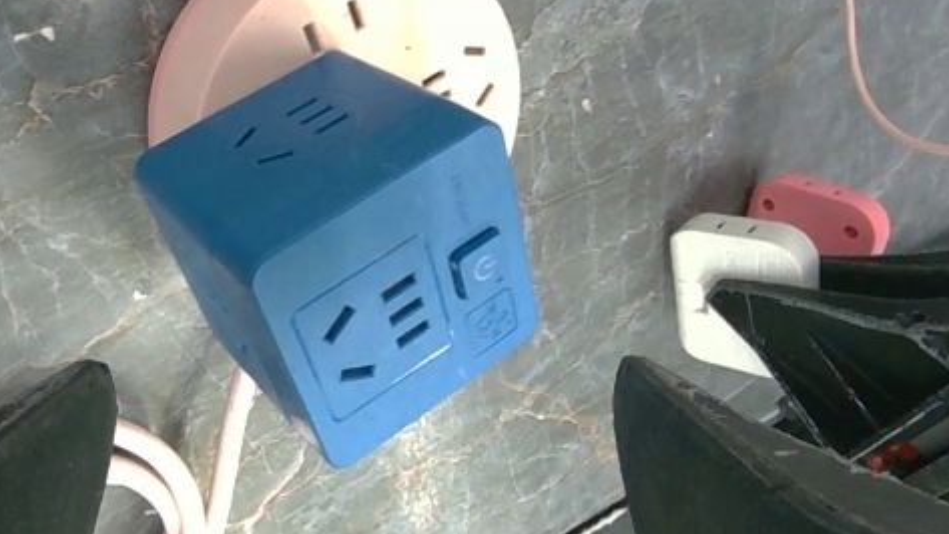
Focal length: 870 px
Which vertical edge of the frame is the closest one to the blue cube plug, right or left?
left
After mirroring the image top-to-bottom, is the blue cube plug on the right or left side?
left
